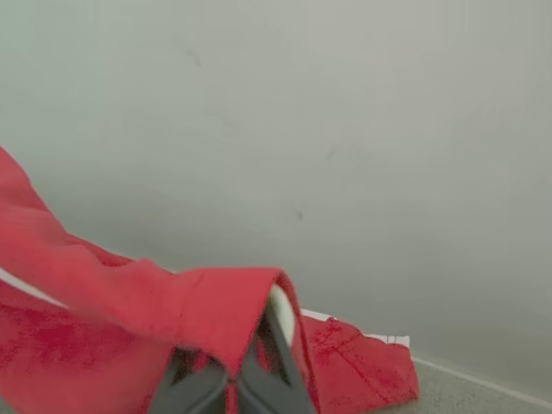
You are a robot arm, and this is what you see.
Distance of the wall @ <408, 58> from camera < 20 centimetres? No.
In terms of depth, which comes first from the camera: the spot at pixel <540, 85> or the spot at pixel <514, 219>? The spot at pixel <540, 85>.
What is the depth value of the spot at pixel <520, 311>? Approx. 53.3 centimetres.
